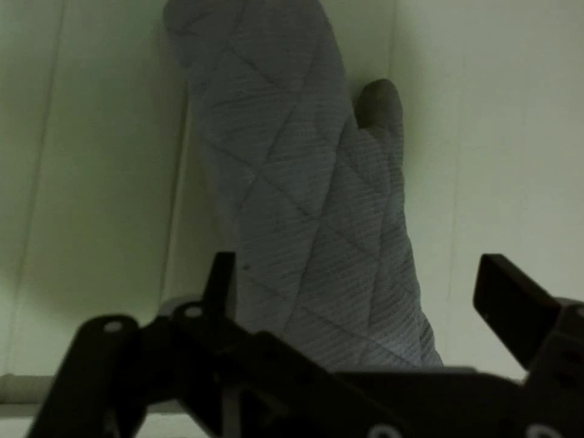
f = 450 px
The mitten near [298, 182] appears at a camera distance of 242 mm.
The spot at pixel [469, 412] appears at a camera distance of 86 mm.
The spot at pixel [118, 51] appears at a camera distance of 281 mm.
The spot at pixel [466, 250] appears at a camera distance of 415 mm.
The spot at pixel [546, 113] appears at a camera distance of 472 mm.
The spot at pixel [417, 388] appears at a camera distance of 92 mm.
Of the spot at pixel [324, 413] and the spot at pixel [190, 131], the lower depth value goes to the spot at pixel [324, 413].
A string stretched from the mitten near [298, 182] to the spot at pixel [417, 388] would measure 160 mm.
